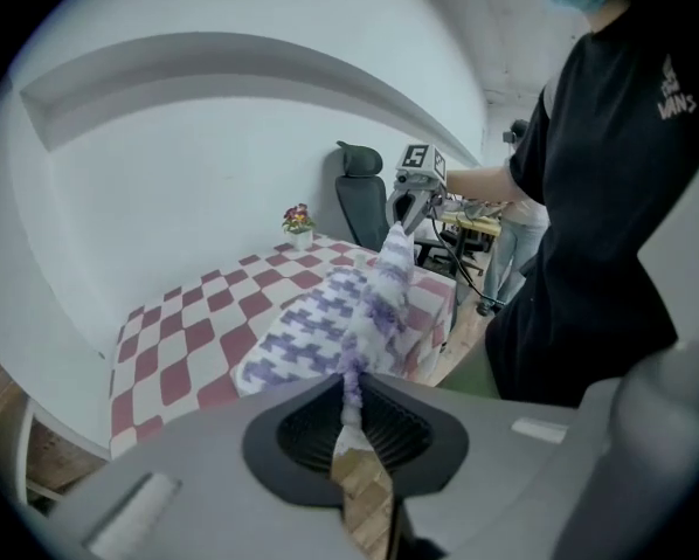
**Question:** How far back from the spot at 505,218 is the spot at 433,143 along the optical axis? Use m. Leave out the unit.
**Answer:** 0.357

**Question:** Of the spot at 423,308 and the spot at 471,323, is the latter farther from the camera?
**Answer:** Yes.

**Question:** Please tell me the depth of the spot at 296,247 as seen from the camera. Use m. Leave out the unit.
**Answer:** 0.618

